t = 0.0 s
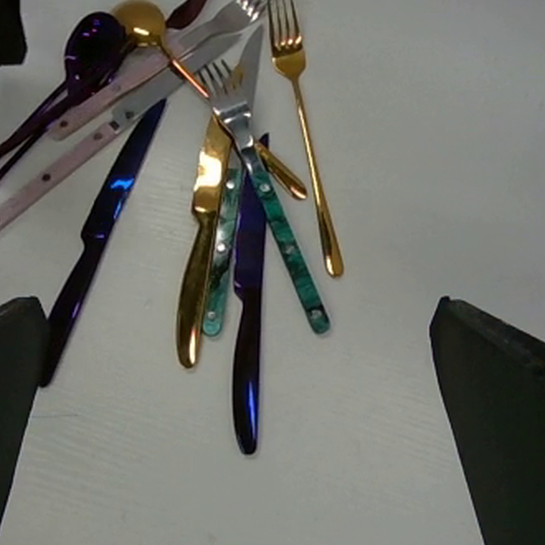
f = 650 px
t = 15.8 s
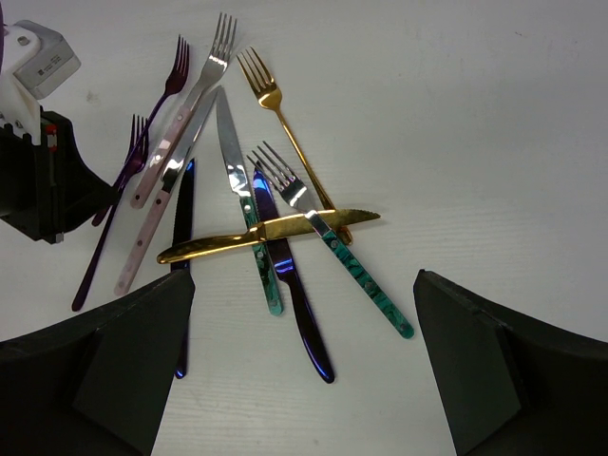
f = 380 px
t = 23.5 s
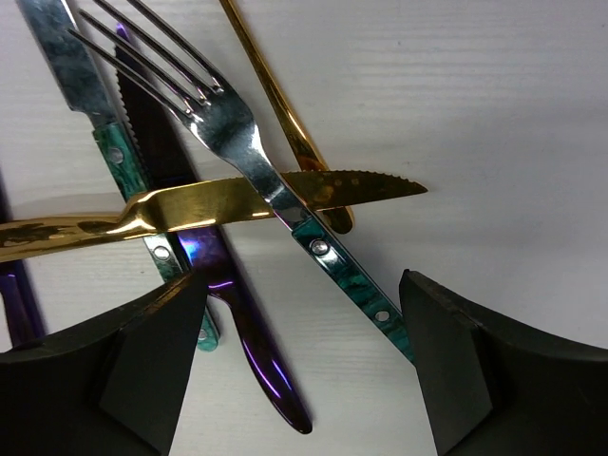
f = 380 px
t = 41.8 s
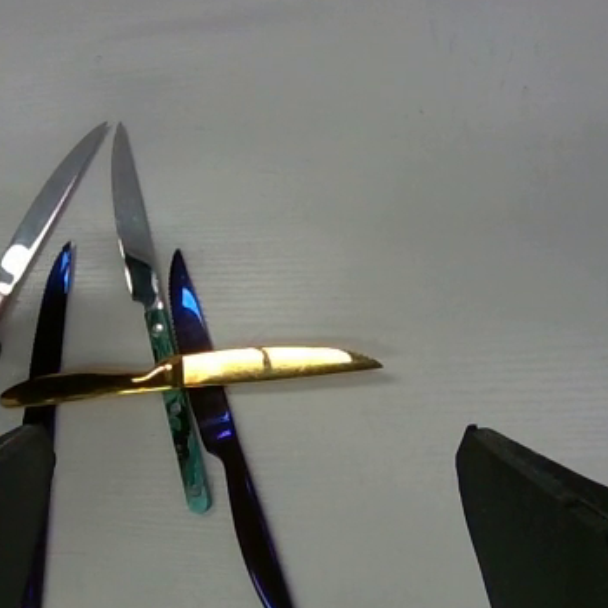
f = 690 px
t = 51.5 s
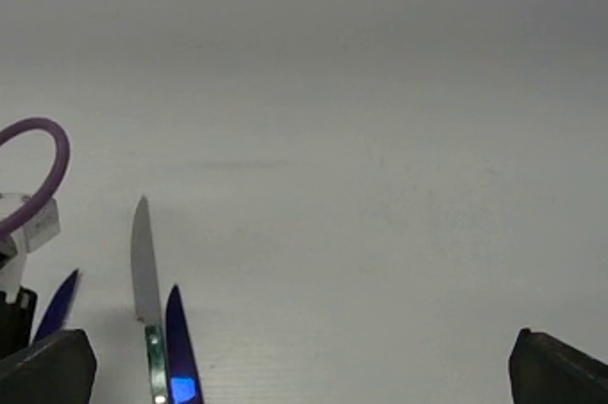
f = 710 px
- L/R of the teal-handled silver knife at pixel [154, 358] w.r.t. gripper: left
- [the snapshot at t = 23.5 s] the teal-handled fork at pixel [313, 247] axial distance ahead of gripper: 0.010 meters
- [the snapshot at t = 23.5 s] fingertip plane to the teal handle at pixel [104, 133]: 0.042 meters
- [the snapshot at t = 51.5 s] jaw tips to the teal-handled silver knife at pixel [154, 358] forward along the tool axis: 0.188 meters
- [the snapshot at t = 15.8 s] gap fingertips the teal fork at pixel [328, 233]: 0.189 meters
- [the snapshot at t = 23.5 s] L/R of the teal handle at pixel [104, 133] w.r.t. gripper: left
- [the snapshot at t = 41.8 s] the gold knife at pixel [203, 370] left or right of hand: left
